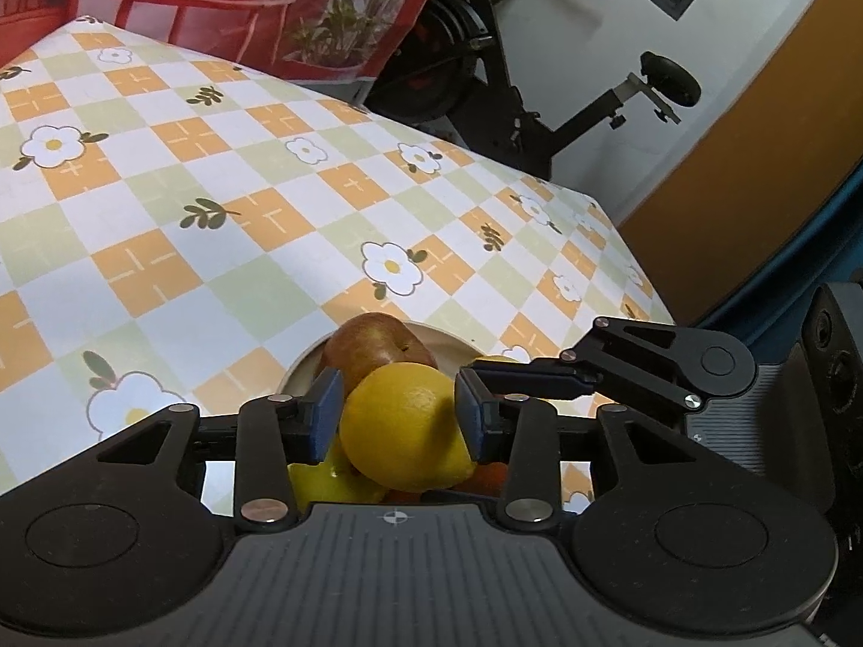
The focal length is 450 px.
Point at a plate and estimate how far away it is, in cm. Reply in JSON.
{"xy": [450, 350], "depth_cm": 30.2}
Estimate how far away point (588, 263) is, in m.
0.555
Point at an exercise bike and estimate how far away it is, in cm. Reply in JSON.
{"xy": [430, 79], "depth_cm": 137.4}
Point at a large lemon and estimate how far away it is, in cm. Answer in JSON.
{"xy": [400, 434], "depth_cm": 15.0}
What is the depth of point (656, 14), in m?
1.123
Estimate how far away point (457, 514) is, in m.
0.060
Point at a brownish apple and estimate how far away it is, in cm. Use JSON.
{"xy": [373, 339], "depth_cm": 22.1}
